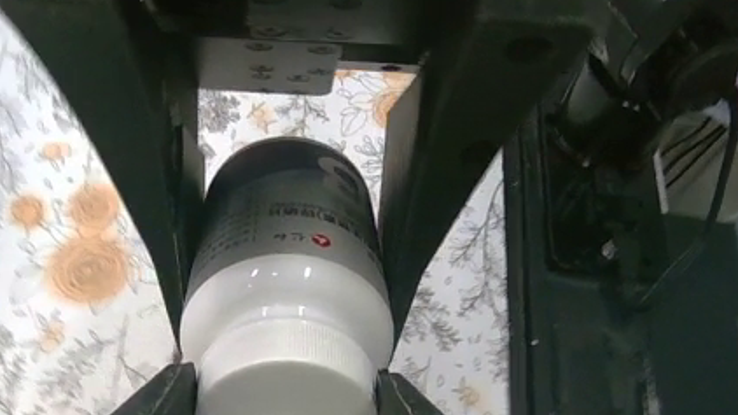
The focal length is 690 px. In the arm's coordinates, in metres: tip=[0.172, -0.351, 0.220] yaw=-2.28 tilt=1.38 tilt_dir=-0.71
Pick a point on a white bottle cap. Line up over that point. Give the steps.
White bottle cap: at (284, 384)
Spot straight below the gripper: (286, 385)
Offset right in the image ≈ 0.000 m
Offset up in the image ≈ -0.005 m
Image right, in the arm's axes = (cos(yaw), sin(yaw)) = (cos(-2.28), sin(-2.28)) = (-0.651, -0.759)
Image up, in the arm's axes = (-sin(yaw), cos(yaw)) = (0.759, -0.651)
Move = offset right · image right + offset up · image up = 0.000 · (-0.651, -0.759) + (-0.005) · (0.759, -0.651) = (-0.004, 0.003) m
New position = tip + move = (0.172, -0.351) + (-0.004, 0.003) = (0.168, -0.348) m
Distance to move = √((-0.004)² + 0.003²) = 0.005 m
Lined up to begin with (within 0.02 m)? 0.005 < 0.02, so yes
